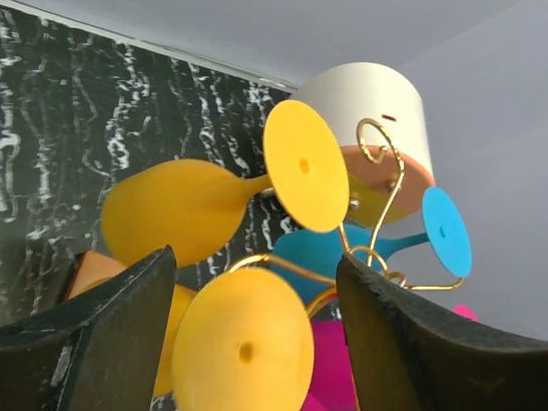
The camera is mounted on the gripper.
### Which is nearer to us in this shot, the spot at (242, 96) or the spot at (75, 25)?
spot at (75, 25)

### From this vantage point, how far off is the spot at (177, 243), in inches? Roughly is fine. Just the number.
10

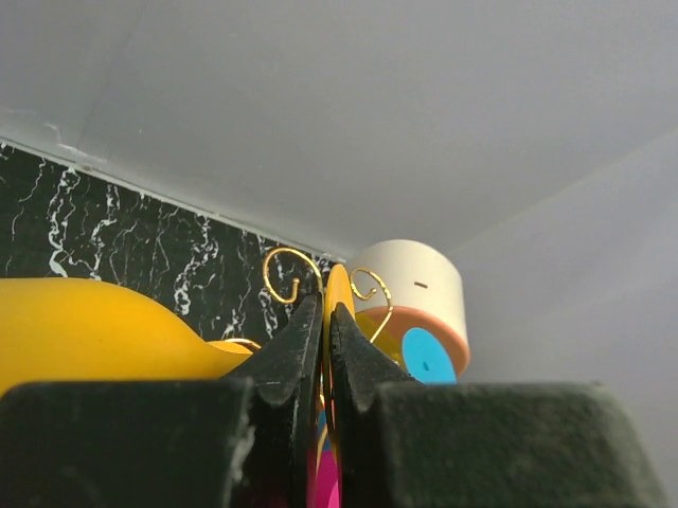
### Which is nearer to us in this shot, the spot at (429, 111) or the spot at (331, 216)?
spot at (429, 111)

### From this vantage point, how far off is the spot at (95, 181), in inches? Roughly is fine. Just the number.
25

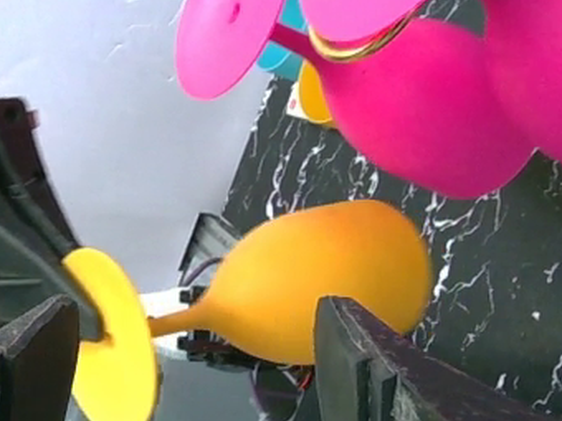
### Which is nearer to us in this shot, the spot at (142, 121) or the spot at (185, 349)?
spot at (185, 349)

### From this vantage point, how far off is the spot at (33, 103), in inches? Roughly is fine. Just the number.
31

